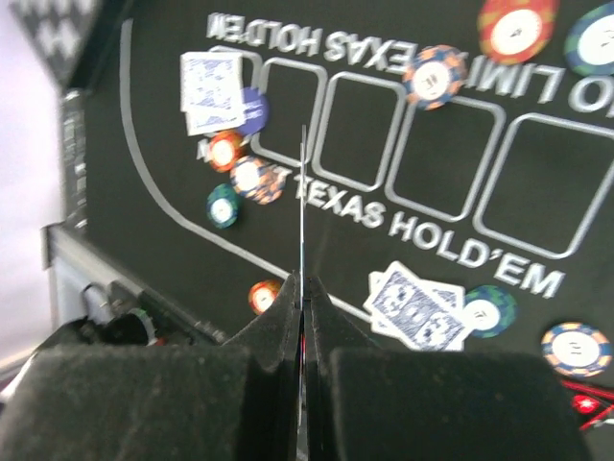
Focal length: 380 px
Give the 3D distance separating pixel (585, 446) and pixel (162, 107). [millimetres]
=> Approximately 519 millimetres.
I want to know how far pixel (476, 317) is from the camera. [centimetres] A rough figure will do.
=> The depth is 32 centimetres.
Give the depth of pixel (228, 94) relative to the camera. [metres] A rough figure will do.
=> Maybe 0.41 metres.
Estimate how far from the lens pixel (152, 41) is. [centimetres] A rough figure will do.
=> It's roughly 46 centimetres from the lens.
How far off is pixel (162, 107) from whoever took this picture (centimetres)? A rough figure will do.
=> Its depth is about 47 centimetres.
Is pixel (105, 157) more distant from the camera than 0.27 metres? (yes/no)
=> yes
